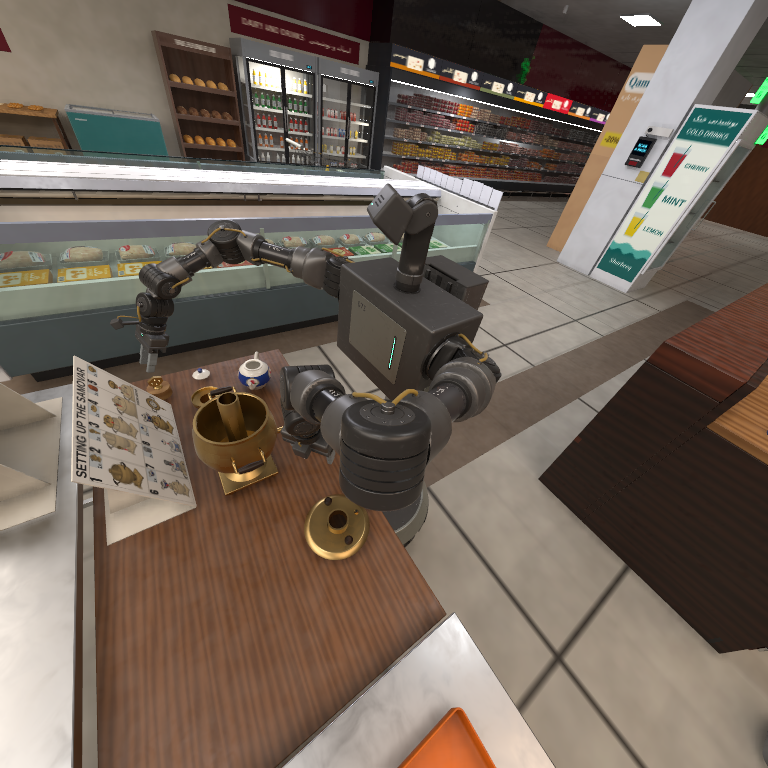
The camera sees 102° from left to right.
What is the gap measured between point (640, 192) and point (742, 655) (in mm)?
5178

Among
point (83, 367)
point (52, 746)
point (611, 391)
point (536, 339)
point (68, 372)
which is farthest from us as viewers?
point (536, 339)

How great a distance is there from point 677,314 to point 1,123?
9.948 m

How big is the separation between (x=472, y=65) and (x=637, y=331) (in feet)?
23.093

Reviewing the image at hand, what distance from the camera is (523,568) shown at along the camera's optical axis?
1516 mm

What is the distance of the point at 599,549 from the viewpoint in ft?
5.393

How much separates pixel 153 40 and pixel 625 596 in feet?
27.390

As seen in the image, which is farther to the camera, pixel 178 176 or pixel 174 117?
pixel 174 117

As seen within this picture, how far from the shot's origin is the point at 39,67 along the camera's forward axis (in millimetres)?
4268

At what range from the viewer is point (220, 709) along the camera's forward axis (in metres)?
0.578

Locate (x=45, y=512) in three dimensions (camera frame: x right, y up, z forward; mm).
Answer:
(-800, -304, 727)

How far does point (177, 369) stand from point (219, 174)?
1.647 meters

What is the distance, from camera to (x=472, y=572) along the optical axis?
1.468m

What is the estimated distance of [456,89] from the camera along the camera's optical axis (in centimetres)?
671.4

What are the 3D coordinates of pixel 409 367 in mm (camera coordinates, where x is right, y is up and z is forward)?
(60, 39, 723)

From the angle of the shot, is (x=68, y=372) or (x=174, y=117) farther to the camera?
(x=174, y=117)

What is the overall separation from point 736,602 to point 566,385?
5.527 feet

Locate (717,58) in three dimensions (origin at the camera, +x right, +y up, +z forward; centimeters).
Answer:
(364.7, 355.9, 336.4)

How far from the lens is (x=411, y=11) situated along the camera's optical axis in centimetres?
553.3

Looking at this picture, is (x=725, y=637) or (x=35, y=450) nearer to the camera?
(x=35, y=450)

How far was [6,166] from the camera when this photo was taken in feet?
6.195

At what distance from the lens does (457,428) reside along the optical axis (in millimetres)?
2133

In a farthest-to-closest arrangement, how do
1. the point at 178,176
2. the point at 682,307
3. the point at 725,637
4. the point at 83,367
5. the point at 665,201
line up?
the point at 682,307 > the point at 665,201 > the point at 178,176 > the point at 725,637 > the point at 83,367
